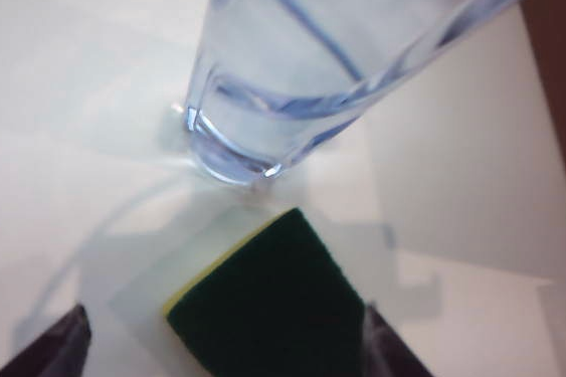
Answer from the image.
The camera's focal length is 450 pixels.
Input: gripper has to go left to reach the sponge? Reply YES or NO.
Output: NO
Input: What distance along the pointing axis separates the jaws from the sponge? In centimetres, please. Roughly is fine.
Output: Roughly 6 cm ahead of the tips.
